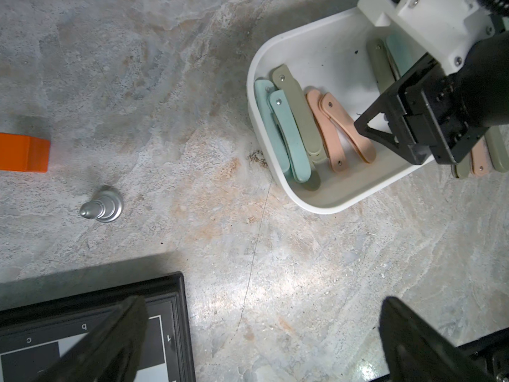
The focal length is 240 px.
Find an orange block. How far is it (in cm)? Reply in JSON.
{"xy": [16, 152], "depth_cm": 20.0}
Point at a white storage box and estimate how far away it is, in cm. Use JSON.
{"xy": [318, 48], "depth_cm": 27.1}
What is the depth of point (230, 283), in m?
0.266
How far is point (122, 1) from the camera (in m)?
0.247
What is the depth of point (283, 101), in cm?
25.6
